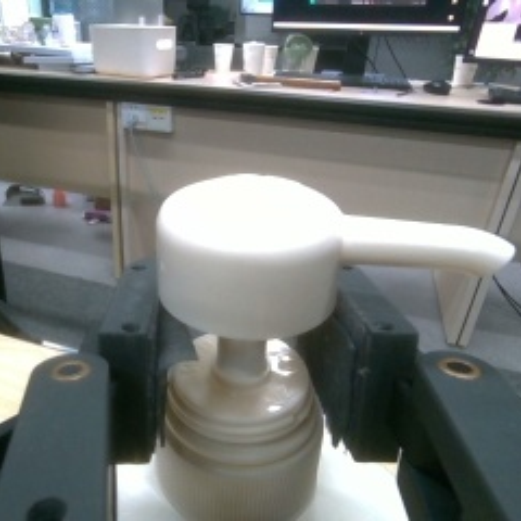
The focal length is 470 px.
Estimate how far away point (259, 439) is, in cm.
7.6
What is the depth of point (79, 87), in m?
1.003
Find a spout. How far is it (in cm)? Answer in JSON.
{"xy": [383, 242], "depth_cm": 7.8}
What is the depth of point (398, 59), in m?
1.638
